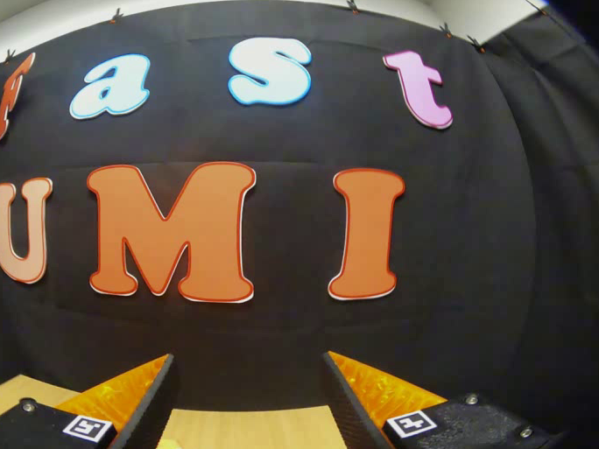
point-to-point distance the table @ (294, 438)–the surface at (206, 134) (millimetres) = 745
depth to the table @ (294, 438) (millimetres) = 431
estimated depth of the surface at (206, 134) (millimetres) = 516
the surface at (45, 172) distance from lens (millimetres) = 447
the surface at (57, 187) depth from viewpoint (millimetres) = 448
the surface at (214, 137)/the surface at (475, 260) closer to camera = surface at (214, 137)
